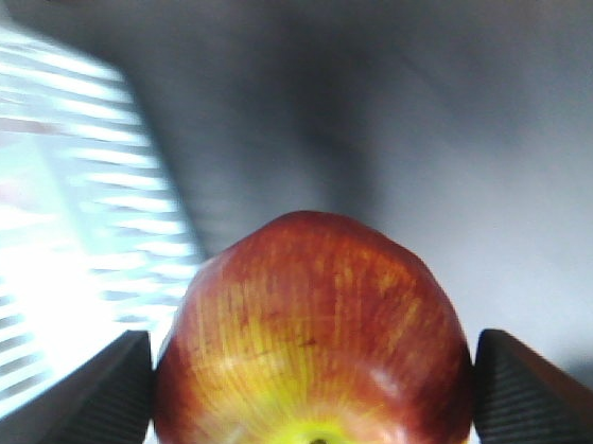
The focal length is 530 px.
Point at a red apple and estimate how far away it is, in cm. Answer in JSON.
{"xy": [313, 387], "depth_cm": 9.1}
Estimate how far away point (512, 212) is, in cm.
26.8
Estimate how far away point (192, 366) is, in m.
0.103
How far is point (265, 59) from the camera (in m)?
0.273
